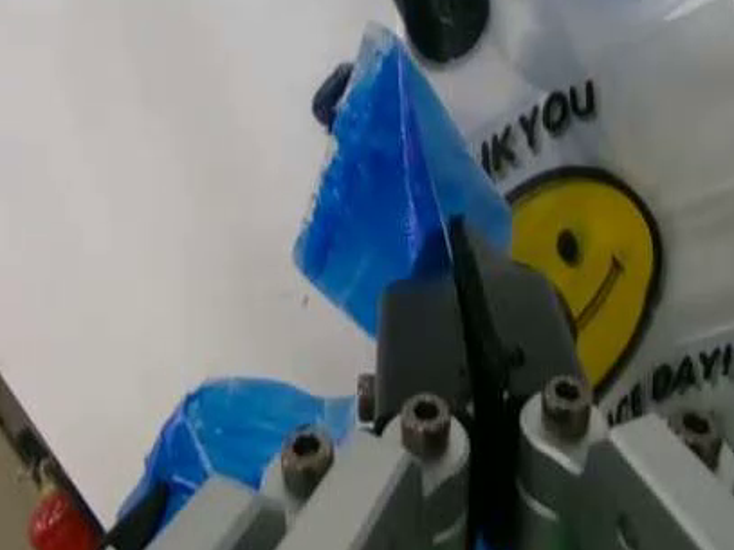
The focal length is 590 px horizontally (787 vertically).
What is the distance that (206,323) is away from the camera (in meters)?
0.617

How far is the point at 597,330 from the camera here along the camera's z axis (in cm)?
37.4

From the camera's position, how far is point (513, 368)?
97 millimetres

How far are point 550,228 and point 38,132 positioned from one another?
525 mm

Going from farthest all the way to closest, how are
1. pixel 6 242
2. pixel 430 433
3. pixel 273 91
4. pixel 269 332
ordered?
pixel 6 242 > pixel 269 332 > pixel 273 91 > pixel 430 433

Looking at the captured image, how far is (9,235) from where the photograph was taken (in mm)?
705

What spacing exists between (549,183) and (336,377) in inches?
10.54

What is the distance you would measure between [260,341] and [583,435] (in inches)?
20.60

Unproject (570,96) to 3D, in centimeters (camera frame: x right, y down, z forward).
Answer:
(12.5, -8.3, 35.4)

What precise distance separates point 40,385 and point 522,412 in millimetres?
858

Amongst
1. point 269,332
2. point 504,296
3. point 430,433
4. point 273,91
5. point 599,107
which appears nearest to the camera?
point 430,433

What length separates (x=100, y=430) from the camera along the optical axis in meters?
0.791

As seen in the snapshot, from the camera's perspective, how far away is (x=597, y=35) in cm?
32.6

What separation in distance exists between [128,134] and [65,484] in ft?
1.826

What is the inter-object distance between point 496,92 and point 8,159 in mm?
553

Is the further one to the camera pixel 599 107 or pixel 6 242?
pixel 6 242

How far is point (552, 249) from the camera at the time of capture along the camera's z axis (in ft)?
1.203

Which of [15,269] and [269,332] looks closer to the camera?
[269,332]

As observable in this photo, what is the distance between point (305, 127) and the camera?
46.9 centimetres

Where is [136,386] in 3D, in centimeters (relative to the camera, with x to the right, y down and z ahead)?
(-27.7, 10.0, 71.9)

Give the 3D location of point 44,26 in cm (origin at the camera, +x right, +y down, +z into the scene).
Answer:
(-30.1, -17.5, 55.3)

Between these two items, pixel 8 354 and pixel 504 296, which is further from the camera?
pixel 8 354

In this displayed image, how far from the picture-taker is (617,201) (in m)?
0.364
